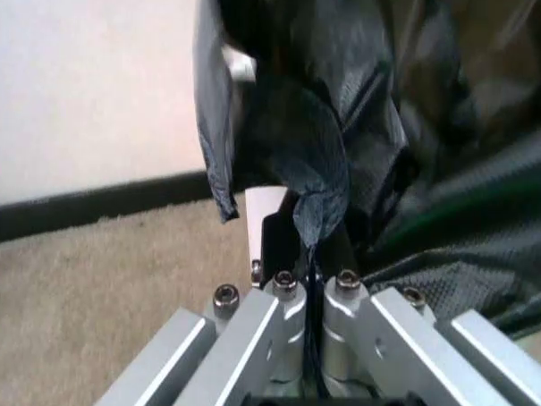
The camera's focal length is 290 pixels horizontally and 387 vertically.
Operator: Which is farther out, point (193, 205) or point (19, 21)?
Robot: Point (193, 205)
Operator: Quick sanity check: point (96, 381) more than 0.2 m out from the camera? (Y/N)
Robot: Y
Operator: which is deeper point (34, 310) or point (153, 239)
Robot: Point (153, 239)
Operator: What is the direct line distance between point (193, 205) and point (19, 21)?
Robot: 0.330 m
